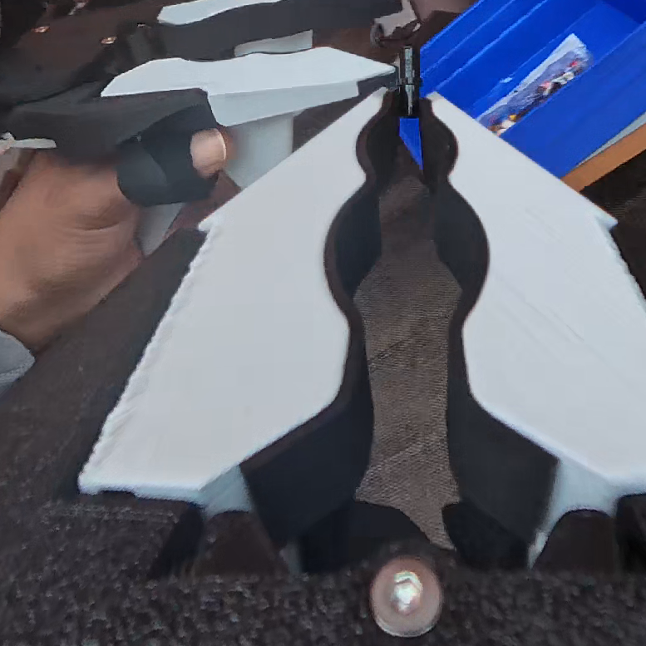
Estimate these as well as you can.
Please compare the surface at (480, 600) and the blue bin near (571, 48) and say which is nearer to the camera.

That would be the surface at (480, 600).

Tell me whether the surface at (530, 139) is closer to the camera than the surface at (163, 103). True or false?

False

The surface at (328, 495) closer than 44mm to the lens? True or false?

False

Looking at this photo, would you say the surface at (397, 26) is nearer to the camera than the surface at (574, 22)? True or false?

False

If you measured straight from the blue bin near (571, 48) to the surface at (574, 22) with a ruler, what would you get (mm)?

It's about 82mm.

